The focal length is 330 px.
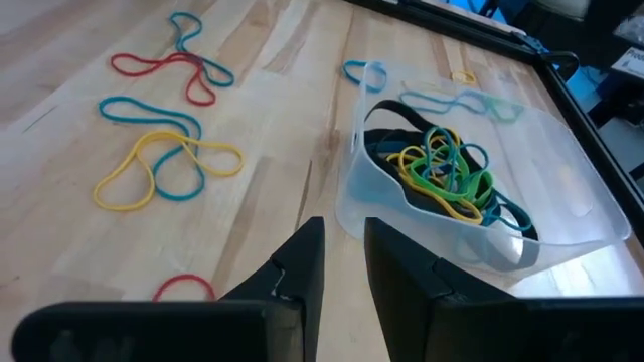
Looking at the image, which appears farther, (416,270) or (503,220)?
(503,220)

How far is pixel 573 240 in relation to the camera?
1.049ft

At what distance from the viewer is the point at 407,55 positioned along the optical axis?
1.595ft

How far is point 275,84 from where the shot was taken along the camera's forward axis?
1.160 feet

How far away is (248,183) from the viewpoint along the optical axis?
0.26 m

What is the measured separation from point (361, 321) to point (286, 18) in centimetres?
41.2

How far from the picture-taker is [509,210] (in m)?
0.29

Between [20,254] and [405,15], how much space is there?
1.966ft

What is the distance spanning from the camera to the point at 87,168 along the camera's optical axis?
9.10 inches

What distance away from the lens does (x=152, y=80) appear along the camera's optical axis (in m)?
0.31

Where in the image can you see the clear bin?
(564, 151)

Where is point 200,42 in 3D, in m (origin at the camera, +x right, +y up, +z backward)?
(-0.134, 0.156, -0.369)

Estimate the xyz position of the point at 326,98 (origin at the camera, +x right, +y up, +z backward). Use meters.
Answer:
(0.009, 0.092, -0.363)

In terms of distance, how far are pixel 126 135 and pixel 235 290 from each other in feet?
0.81

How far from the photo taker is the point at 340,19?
0.51 metres

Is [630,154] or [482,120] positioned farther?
[630,154]

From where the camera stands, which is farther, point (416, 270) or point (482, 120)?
point (482, 120)

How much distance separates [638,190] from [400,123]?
0.29m
